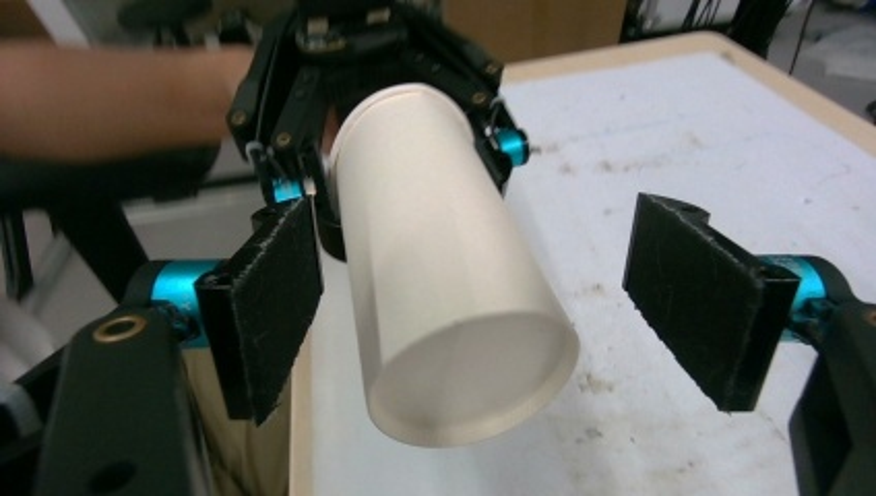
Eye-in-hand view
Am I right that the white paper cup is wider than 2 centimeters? yes
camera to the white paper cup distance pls 8.9 centimeters
